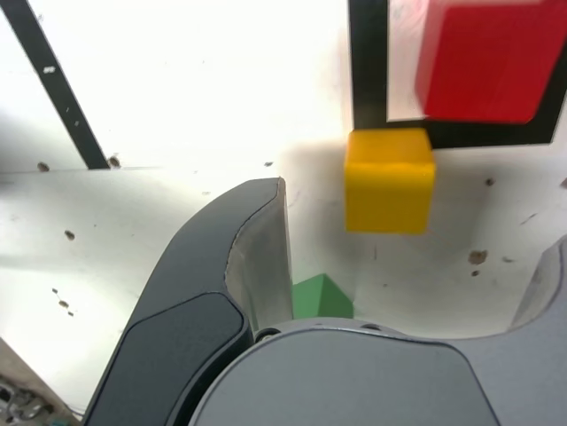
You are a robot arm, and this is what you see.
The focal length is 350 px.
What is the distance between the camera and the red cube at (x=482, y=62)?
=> 12.4 cm
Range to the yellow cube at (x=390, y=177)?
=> 15.4 cm
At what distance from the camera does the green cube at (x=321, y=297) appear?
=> 24.2 cm
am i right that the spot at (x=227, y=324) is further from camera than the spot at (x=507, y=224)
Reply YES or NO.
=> NO
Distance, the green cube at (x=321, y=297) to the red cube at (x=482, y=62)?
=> 17.0 cm
